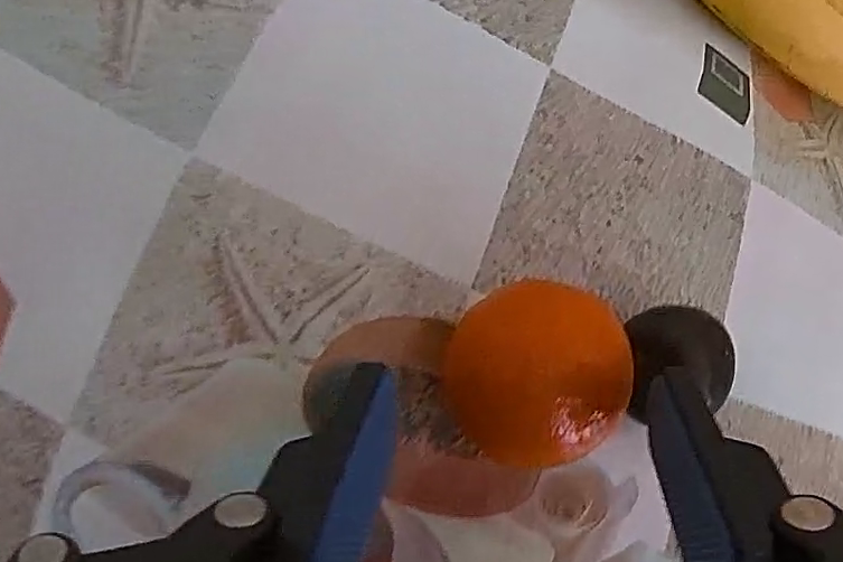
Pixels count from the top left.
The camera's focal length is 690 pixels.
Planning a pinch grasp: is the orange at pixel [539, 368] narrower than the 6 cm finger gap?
Yes.
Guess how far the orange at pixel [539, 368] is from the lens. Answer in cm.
11.7 cm.
